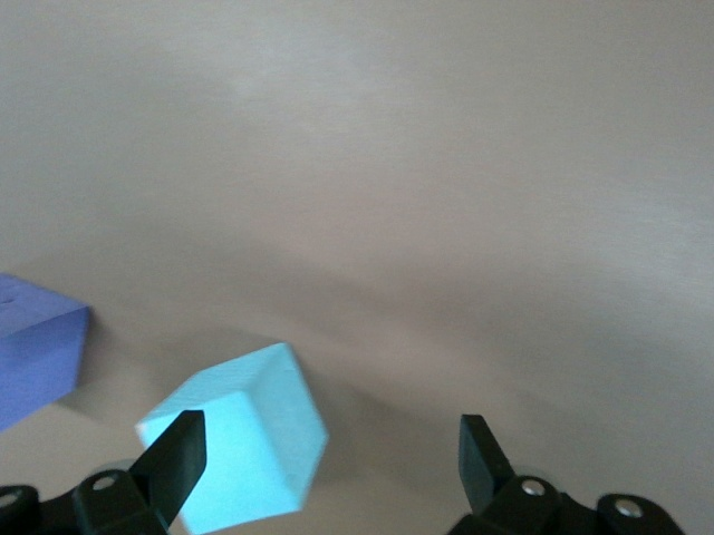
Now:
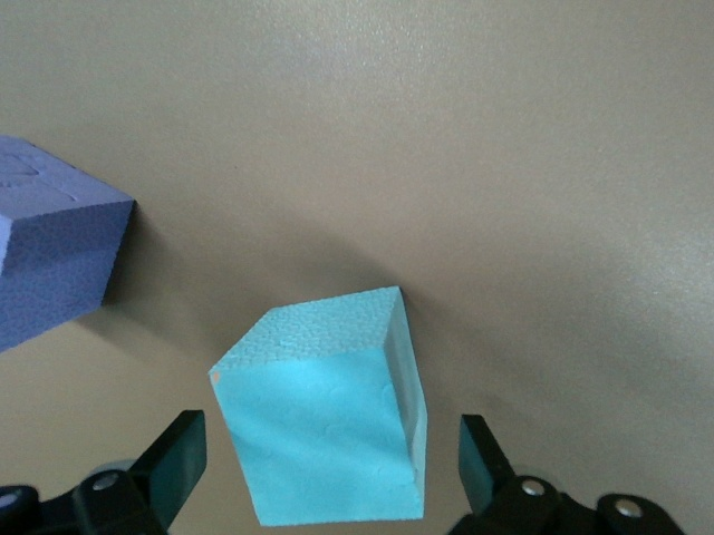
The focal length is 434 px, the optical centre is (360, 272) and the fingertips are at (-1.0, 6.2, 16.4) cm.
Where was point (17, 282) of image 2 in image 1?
[5, 381]
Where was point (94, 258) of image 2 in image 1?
[61, 354]
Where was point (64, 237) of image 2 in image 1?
[35, 344]
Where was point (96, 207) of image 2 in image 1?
[57, 318]
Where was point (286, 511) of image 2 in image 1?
[206, 519]
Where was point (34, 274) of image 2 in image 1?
[15, 374]
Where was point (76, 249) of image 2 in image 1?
[46, 350]
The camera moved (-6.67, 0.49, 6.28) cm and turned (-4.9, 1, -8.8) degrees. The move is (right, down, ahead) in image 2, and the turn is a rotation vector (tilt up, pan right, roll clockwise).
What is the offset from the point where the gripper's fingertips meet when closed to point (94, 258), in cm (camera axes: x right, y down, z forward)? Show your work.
Match in image 1: (61, 354)
Lens distortion: small
With the camera's turn undone = (61, 354) rotated by (4.9, -1, 8.8) degrees = (46, 270)
Parallax in x = 46 - 94 = -48 px
Pixels from centre = 46 - 360 = -314 px
Depth = (focal length * move right - pixels from centre * move ahead) / parallax = (434 * (-6.67) - (-314) * 6.28) / (-48) = (-2894.78 - (-1971.92)) / (-48) = -922.86 / (-48) = 19.2 cm
Right of the camera = (x - centre x) * depth / focal length = (94 - 360) * 19.2 / 434 = -11.8 cm
Down from the camera = (y - centre y) * depth / focal length = (258 - 272) * 19.2 / 434 = -0.6 cm
Offset = (right, down, depth) - fingertips = (-11.8, -0.6, 19.2) - (-1.0, 6.2, 16.4) = (-10.8, -6.8, 2.8) cm
If I closed now, would that point be between the fingertips? no
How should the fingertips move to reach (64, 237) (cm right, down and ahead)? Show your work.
Match in image 1: (35, 344)
Lens distortion: small
With the camera's turn undone = (35, 344) rotated by (4.9, -1, 8.8) degrees = (20, 256)
Parallax in x = 20 - 64 = -44 px
Pixels from centre = 20 - 360 = -340 px
Depth = (focal length * move right - pixels from centre * move ahead) / parallax = (434 * (-6.67) - (-340) * 6.28) / (-44) = (-2894.78 - (-2135.2)) / (-44) = -759.58 / (-44) = 17.3 cm
Right of the camera: about -12.0 cm
Down from the camera: about -1.4 cm
Offset = (right, down, depth) - fingertips = (-12.0, -1.4, 17.3) - (-1.0, 6.2, 16.4) = (-11.0, -7.6, 0.9) cm
If I closed now, would that point be between the fingertips? no
